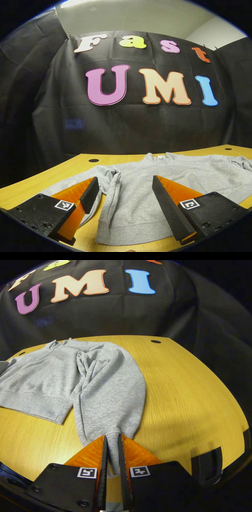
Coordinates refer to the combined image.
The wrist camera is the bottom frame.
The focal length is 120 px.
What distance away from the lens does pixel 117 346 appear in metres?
0.40

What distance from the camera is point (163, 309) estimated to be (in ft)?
1.71

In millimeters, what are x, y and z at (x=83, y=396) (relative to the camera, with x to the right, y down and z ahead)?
(-86, 24, 214)

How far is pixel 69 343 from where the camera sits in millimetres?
473

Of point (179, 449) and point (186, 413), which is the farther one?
point (186, 413)

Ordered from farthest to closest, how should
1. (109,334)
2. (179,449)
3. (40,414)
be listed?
(109,334) > (40,414) > (179,449)

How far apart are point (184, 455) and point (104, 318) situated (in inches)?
29.89

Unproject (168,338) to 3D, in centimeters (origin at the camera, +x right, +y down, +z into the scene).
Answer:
(27.9, -34.1, 62.5)

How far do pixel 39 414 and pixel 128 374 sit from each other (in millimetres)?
236

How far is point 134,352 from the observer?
417 millimetres

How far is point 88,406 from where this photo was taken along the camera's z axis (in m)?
0.20

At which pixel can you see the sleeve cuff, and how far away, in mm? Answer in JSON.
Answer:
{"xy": [112, 442], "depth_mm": 123}

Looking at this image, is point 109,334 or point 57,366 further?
point 109,334

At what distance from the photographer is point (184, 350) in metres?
0.47

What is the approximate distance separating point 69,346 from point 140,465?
548mm

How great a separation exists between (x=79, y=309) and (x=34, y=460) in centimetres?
79.2

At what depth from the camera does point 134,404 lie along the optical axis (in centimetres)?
19.4

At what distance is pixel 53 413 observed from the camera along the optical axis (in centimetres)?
18.2
